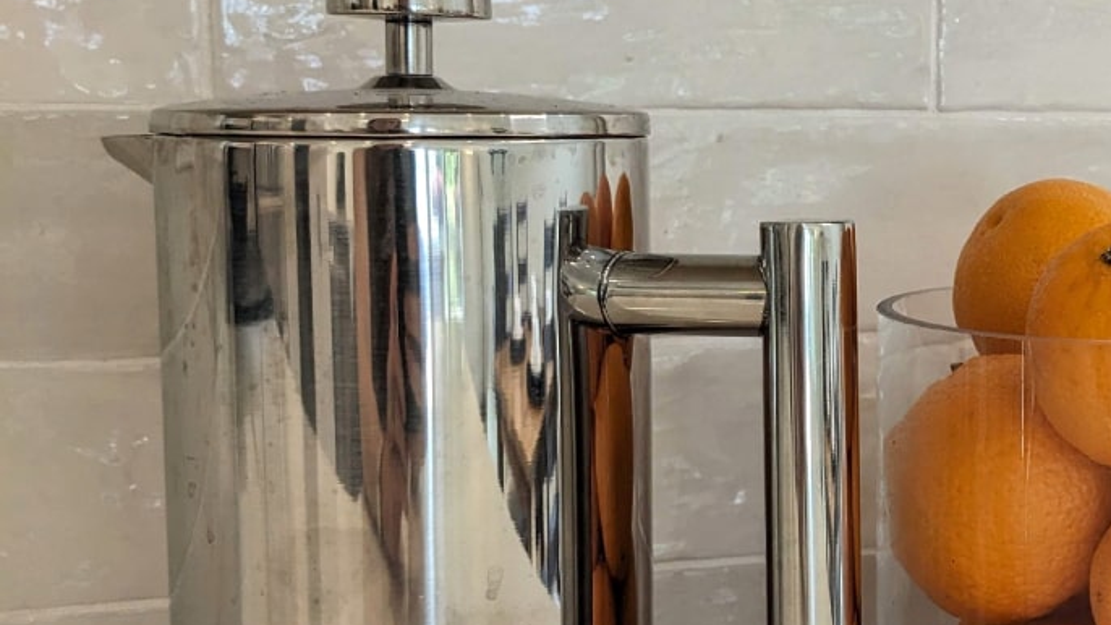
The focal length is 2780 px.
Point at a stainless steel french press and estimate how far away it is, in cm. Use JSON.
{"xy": [454, 548], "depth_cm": 62.3}
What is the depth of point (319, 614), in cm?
62.2
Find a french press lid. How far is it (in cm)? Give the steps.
Pixel: (399, 86)
Opposite edges: (151, 114), (642, 114)
Size in pixels = 642 - 151 = 491 px
Real size ≈ 10.9 cm
Depth = focal length * real size / size in pixels = 2780 * 10.9 / 491 = 61.7 cm
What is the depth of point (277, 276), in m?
0.614
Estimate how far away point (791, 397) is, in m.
0.625
